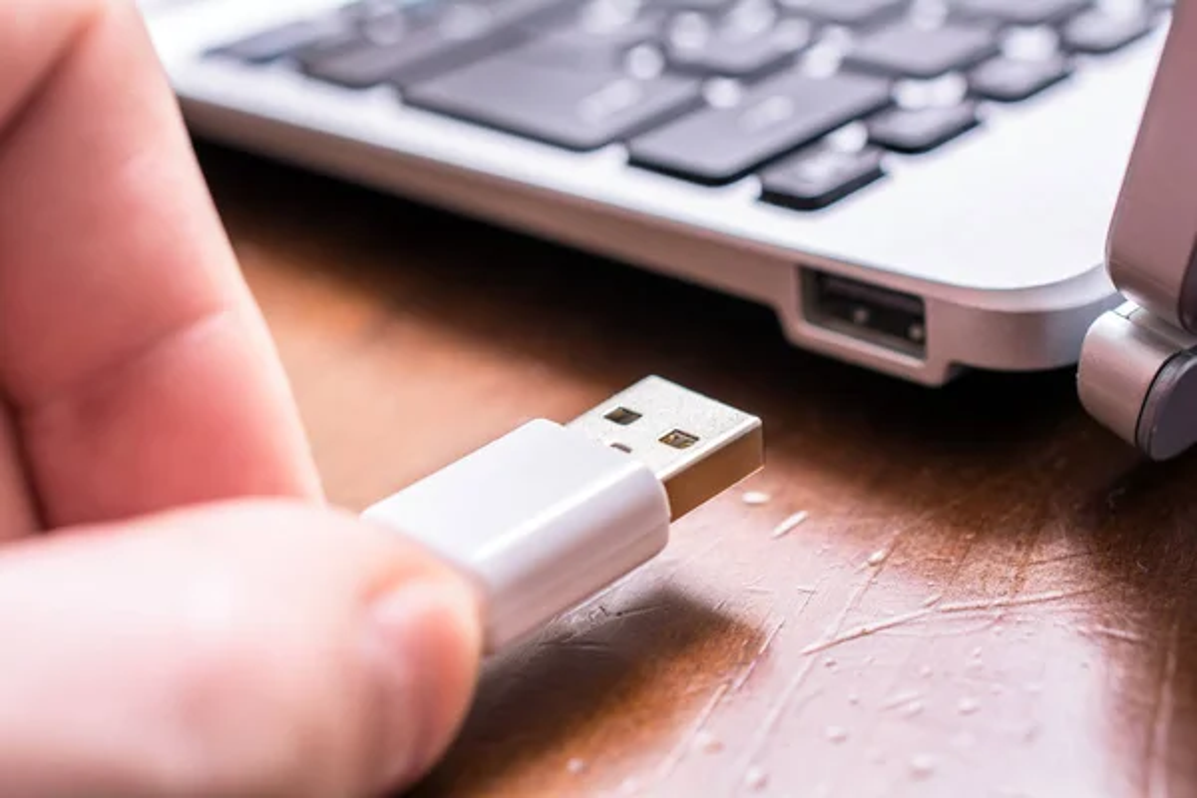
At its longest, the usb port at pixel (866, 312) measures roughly 1.3 cm.
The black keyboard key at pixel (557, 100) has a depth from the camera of 26.7 cm.
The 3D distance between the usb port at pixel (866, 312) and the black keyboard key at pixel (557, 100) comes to 6.0 cm.
